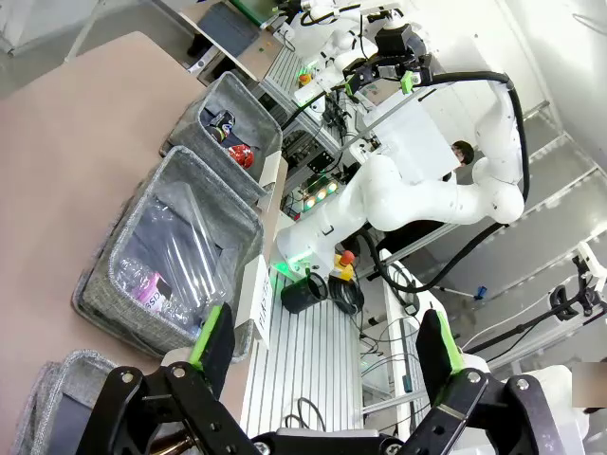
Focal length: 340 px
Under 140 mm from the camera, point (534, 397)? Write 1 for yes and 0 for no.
1
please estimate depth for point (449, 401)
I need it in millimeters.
Looks like 78 mm.
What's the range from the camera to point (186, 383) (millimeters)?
I'd say 84 mm.
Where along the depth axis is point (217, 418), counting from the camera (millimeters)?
73 mm from the camera.
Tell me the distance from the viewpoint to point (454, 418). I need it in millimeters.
I'd estimate 70 mm.
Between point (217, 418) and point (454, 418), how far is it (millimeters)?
approx 58 mm
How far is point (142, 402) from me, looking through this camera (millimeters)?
It's roughly 83 mm from the lens.
